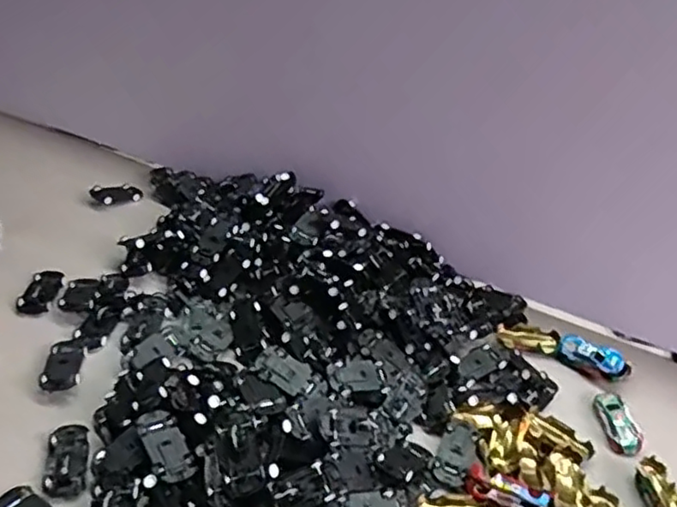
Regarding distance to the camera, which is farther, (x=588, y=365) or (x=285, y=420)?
(x=588, y=365)

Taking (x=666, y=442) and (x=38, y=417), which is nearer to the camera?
(x=38, y=417)

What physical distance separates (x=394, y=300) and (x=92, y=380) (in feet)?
0.957

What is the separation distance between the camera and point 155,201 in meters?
0.797

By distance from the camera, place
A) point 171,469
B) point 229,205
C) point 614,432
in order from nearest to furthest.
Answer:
1. point 171,469
2. point 614,432
3. point 229,205

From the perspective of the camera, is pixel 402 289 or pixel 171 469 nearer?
pixel 171 469

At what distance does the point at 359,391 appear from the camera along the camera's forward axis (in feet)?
1.841

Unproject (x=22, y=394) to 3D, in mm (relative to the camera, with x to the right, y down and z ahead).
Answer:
(-270, 120, 548)

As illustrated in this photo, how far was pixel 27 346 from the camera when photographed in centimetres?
59.4

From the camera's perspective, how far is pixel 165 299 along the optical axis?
654mm

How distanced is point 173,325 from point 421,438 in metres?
0.256

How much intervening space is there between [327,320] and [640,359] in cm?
33.2

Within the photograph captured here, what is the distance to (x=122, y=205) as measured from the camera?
787mm

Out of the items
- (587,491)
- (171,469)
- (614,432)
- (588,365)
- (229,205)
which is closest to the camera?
(171,469)

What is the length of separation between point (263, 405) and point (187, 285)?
7.84 inches

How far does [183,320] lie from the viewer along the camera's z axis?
2.072 ft

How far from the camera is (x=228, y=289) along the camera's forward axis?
2.175 ft

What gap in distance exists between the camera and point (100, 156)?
2.768 ft

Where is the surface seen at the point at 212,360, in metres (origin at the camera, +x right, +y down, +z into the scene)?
(-0.118, 0.101, 0.604)

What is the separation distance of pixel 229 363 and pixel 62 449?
0.521 ft

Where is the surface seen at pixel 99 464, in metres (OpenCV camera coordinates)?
(-0.183, 0.162, 0.493)

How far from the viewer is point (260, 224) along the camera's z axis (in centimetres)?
72.1

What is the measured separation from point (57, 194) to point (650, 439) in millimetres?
696
